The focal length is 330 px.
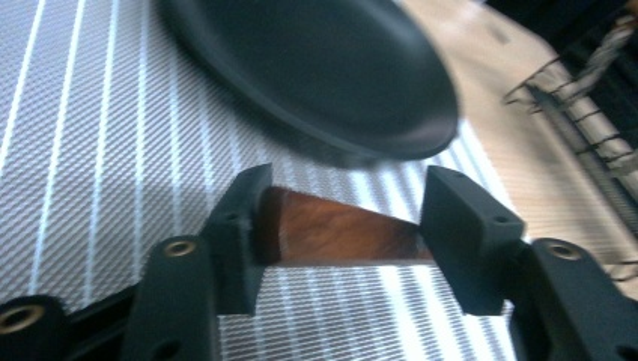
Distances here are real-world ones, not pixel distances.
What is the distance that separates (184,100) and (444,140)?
147mm

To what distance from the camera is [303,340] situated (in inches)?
4.77

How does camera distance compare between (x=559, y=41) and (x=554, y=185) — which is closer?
(x=554, y=185)

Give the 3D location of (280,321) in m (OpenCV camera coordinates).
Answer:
(-0.014, 0.052, 0.121)

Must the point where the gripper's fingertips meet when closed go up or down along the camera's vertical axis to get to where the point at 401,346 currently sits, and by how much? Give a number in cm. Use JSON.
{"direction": "down", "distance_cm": 6.4}

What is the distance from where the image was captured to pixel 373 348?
13.4 cm

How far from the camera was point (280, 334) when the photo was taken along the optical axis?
0.389ft

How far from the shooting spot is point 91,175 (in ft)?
0.37

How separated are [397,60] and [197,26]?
0.16m

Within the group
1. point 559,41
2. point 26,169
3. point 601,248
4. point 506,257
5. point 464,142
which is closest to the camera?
point 506,257

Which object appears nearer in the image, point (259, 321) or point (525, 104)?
point (259, 321)

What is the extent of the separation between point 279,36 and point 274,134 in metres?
0.07

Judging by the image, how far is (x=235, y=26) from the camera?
0.18 metres

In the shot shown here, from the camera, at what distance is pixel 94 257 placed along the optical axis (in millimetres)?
102

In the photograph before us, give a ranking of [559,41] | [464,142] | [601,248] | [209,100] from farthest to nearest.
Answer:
[559,41], [601,248], [464,142], [209,100]

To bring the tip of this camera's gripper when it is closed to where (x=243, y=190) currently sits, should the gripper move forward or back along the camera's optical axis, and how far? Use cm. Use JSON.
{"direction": "back", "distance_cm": 2.6}

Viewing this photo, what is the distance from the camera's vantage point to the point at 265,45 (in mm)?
190

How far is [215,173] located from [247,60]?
71 mm

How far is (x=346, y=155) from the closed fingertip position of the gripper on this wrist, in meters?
0.08

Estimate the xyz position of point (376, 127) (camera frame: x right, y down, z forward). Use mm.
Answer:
(35, -32, 197)

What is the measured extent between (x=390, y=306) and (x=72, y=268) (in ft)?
0.40

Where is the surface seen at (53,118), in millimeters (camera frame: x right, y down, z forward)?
(-96, -23, 117)

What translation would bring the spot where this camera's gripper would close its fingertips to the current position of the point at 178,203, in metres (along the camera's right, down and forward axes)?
(-0.063, 0.001, 0.011)

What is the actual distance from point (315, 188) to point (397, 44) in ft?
0.55

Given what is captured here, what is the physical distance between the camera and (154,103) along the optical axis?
14.1 cm

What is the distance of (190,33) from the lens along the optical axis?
0.494 ft
